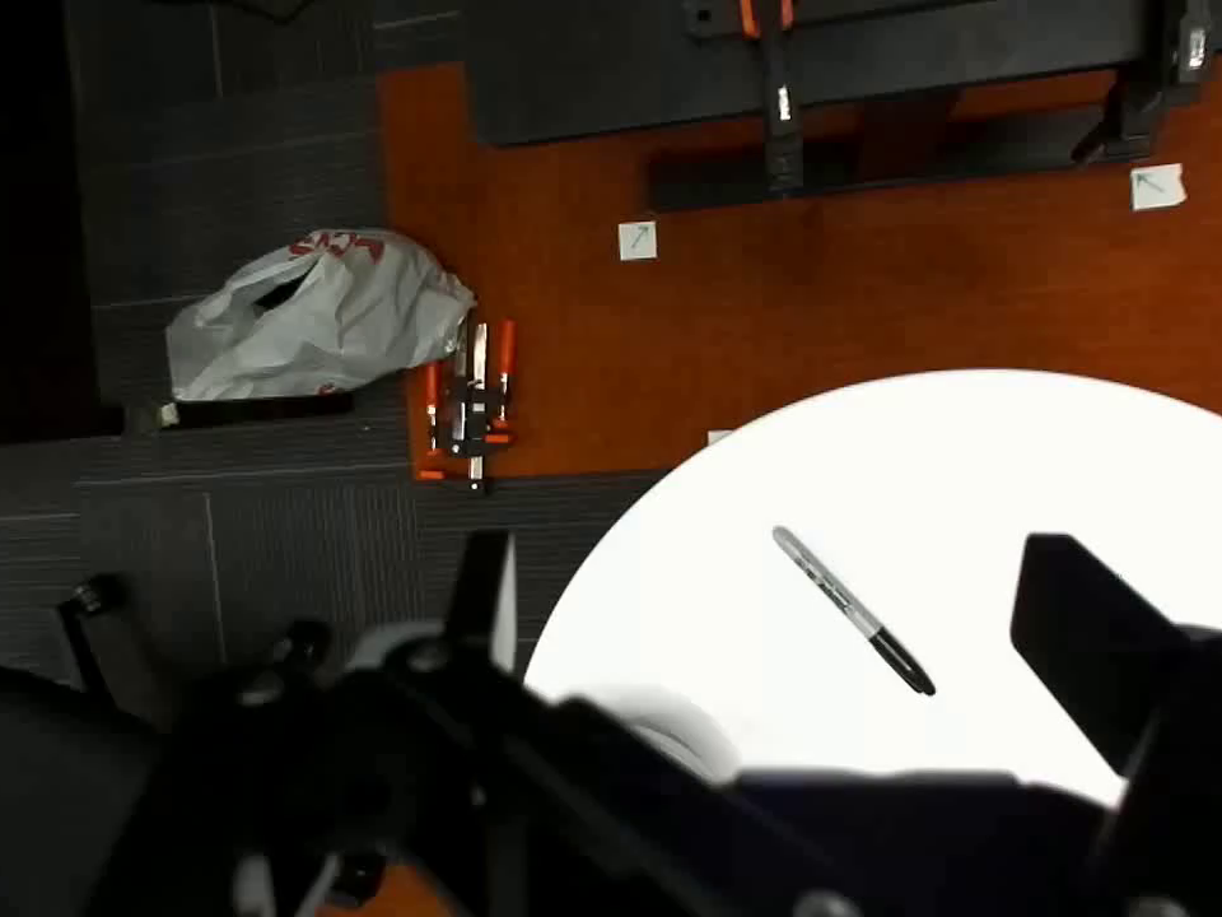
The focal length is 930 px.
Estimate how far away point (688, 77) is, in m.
0.684
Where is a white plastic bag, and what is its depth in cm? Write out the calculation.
Location: (276, 339)
Endpoints: (167, 333), (471, 291)
Apparent size = √((471 - 167)² + (333 - 291)²) = 307 px
Physical size ≈ 44.8 cm
Distance = focal length × physical size / apparent size = 930 × 44.8 / 307 = 135.7 cm
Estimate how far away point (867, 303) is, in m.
1.258
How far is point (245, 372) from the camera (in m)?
1.308
